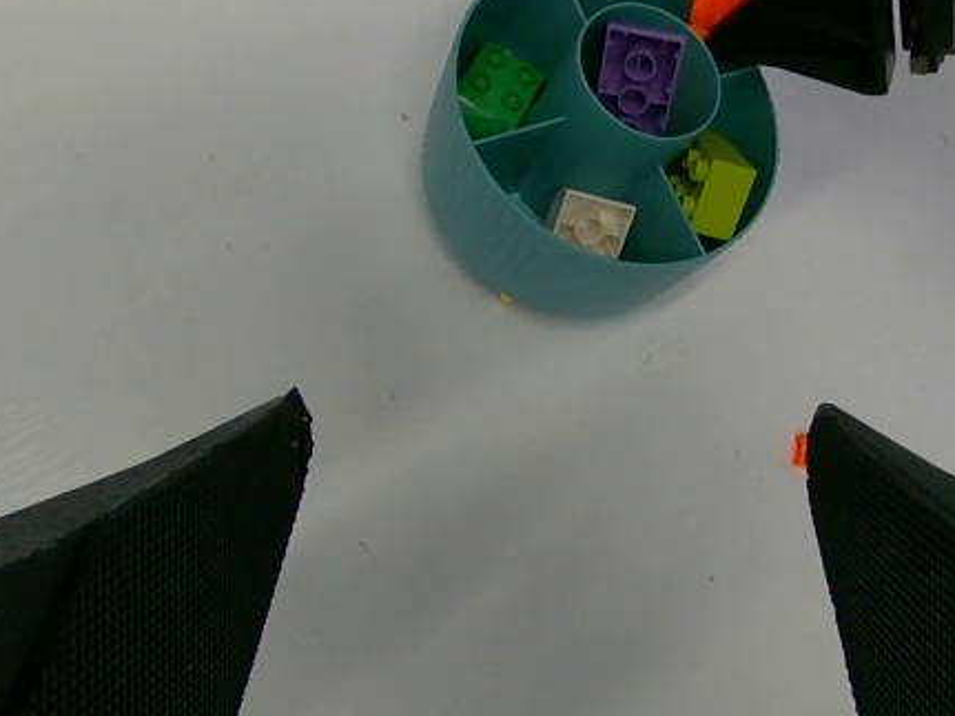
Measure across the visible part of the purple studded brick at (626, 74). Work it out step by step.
Real size ≈ 3.2 cm
Edge pixels: (598, 68), (673, 86)
Apparent size = √((673 − 598)² + (86 − 68)²) = 77 px
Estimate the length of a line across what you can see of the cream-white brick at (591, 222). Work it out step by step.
Real size ≈ 3.1 cm
Edge pixels: (555, 212), (626, 233)
Apparent size = √((626 − 555)² + (233 − 212)²) = 74 px
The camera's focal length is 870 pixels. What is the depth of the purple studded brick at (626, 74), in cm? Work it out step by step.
Distance = focal length × real size / apparent size = 870 × 3.2 / 77 = 36.2 cm
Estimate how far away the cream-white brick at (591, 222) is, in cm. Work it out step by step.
Distance = focal length × real size / apparent size = 870 × 3.1 / 74 = 36.4 cm
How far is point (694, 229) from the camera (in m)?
0.355
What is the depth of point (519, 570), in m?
0.379
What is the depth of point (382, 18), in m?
0.438
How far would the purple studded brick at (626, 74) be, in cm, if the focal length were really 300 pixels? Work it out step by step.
Distance = focal length × real size / apparent size = 300 × 3.2 / 77 = 12.5 cm
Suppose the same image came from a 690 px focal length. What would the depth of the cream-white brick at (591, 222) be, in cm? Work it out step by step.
Distance = focal length × real size / apparent size = 690 × 3.1 / 74 = 28.9 cm
